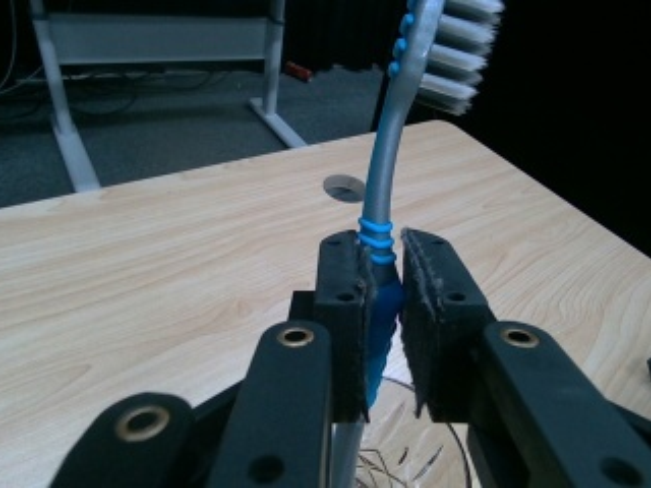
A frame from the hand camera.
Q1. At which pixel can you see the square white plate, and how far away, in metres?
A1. I can't see the square white plate here.

Q2. How far back from the lens is the spot at pixel 153,143?
A2. about 1.61 m

Q3. how far is it the toothbrush at 385,153 to the spot at pixel 29,222
A3. about 0.36 m

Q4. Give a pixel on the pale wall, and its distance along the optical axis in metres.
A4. I can't tell, because I don't see any pale wall.

